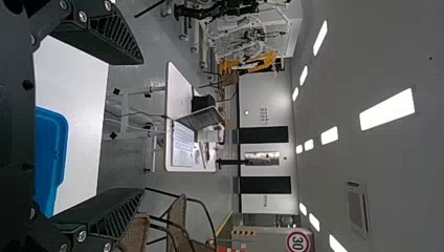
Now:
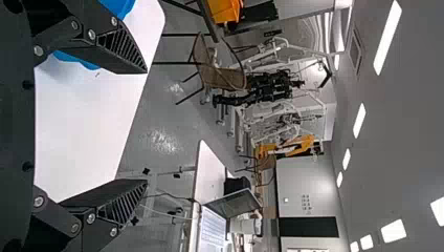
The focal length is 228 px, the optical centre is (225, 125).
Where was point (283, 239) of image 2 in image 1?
[242, 146]
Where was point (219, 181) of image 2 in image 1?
[187, 99]
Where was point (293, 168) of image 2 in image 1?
[255, 84]
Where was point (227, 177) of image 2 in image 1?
[194, 96]
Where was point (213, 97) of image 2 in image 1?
[174, 7]
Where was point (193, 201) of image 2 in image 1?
[165, 117]
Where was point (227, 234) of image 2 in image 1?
[195, 143]
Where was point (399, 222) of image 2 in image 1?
[335, 128]
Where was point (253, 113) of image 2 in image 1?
[218, 27]
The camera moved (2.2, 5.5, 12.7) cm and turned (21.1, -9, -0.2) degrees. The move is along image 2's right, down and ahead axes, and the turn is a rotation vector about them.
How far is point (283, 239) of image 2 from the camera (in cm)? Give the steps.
Match in image 1: (242, 146)
Lens distortion: small
Without the rotation = (242, 146) rotated by (-21.1, 9, 0.2) degrees = (283, 240)
Shift in y = 240 − 239 = 1 px, too small to triangulate
Estimated depth ≈ 718.7 cm
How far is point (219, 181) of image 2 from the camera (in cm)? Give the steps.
Match in image 1: (187, 99)
Lens distortion: small
Without the rotation = (187, 99) rotated by (-21.1, 9, 0.2) degrees = (223, 184)
Shift in x = 223 − 219 = 4 px, too small to triangulate
Estimated depth ≈ 136.7 cm
